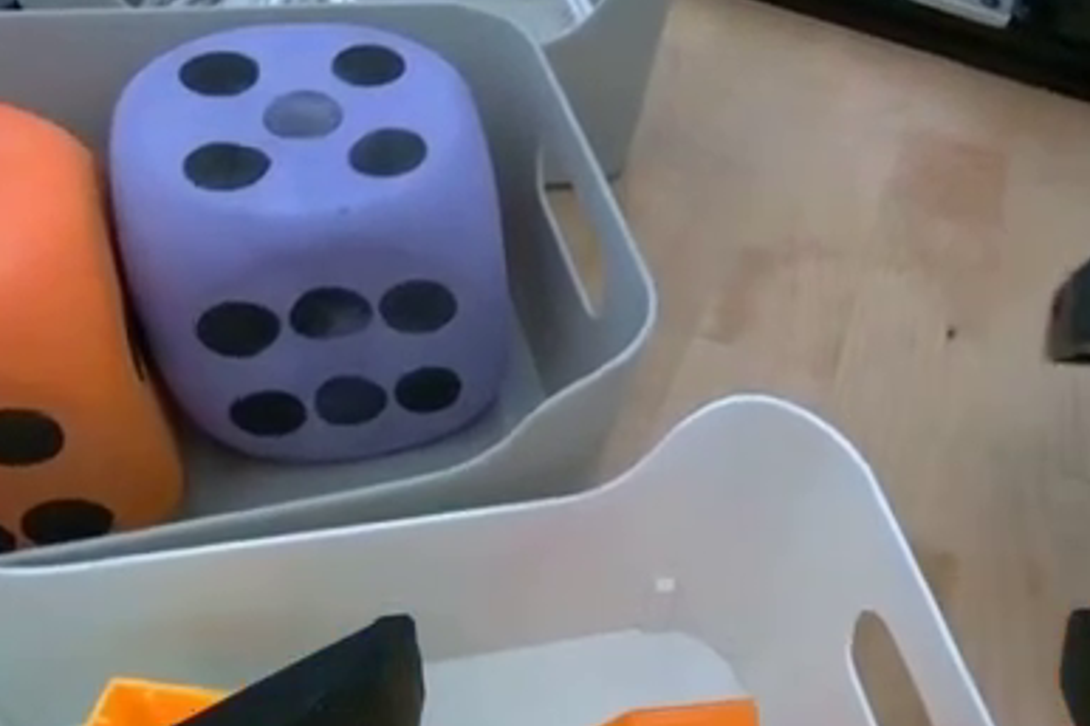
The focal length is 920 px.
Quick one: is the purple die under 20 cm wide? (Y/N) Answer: Y
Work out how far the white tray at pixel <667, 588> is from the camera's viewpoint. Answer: It's 21.3 cm away.
